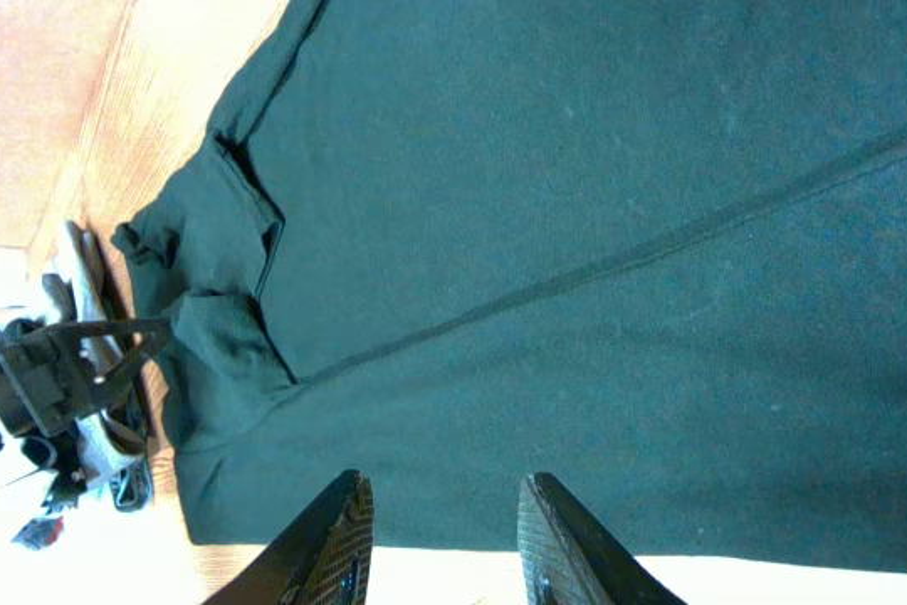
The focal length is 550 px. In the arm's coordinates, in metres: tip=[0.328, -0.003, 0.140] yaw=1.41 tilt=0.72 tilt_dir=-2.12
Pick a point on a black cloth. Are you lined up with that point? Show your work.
Black cloth: at (561, 237)
Going straight down, the gripper lands at: (690, 340)
Gap right in the picture: about -0.057 m
Gap up in the picture: about 0.037 m
Picture right, in the arm's axes = (cos(yaw), sin(yaw)) = (cos(1.41), sin(1.41)) = (0.160, 0.987)
Picture up, in the arm's axes = (-sin(yaw), cos(yaw)) = (-0.987, 0.160)
Move = gap right * picture right + gap up * picture up = -0.057 * (0.160, 0.987) + 0.037 * (-0.987, 0.160) = (-0.046, -0.050) m
New position = tip + move = (0.328, -0.003) + (-0.046, -0.050) = (0.282, -0.053) m
Length of the move = sqrt((-0.046)^2 + (-0.050)^2) = 0.068 m
Lined up (within 0.02 m)? 0.068 >= 0.02, so no
